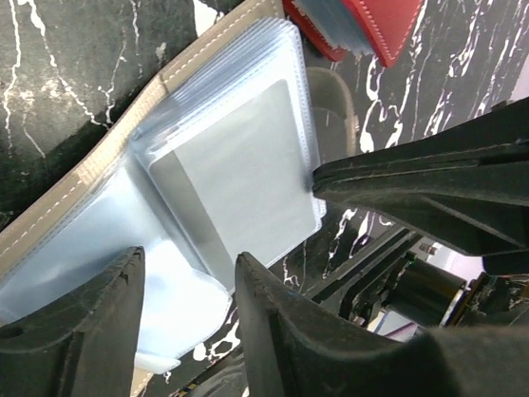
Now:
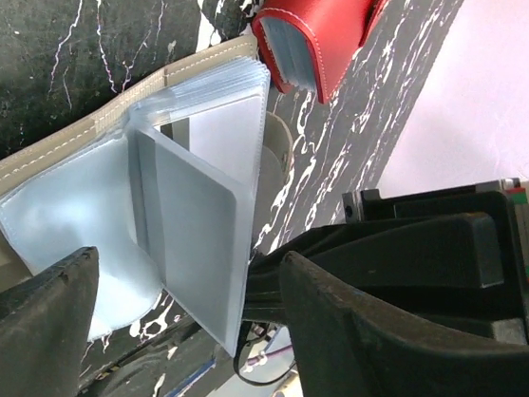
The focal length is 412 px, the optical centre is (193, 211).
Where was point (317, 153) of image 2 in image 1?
[403, 115]
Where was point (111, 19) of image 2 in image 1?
[66, 43]
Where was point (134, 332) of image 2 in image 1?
[200, 356]
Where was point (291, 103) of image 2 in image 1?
[352, 68]
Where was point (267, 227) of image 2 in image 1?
[349, 213]
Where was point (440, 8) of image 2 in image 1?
out of view
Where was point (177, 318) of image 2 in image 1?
hidden
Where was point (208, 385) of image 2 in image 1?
hidden
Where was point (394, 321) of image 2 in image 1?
on the gripper
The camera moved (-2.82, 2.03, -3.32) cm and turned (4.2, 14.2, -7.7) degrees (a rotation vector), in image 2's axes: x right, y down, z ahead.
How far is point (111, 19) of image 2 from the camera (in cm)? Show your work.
Same point in image 1: (66, 43)
Lens distortion: small
With the camera's turn undone = (66, 43) rotated by (-4.2, -14.2, 7.7) degrees = (-26, 38)
Shift in x = -26 − 111 = -137 px
Pixels from centre = -26 − 193 = -219 px
Depth = (focal length × move right − pixels from centre × move ahead) ÷ shift = (412 × (-2.82) − (-219) × (-3.32)) ÷ (-137) = (-1161.84 − 727.08) ÷ (-137) = -1888.92 ÷ (-137) = 13.8 cm
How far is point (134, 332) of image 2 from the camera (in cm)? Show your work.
Same point in image 1: (200, 356)
Lens distortion: small
With the camera's turn undone = (200, 356) rotated by (-4.2, -14.2, 7.7) degrees = (72, 389)
Shift in x = 72 − 134 = -62 px
Pixels from centre = 72 − 193 = -121 px
Depth = (focal length × move right − pixels from centre × move ahead) ÷ shift = (412 × (-2.82) − (-121) × (-3.32)) ÷ (-62) = (-1161.84 − 401.72) ÷ (-62) = -1563.56 ÷ (-62) = 25.2 cm
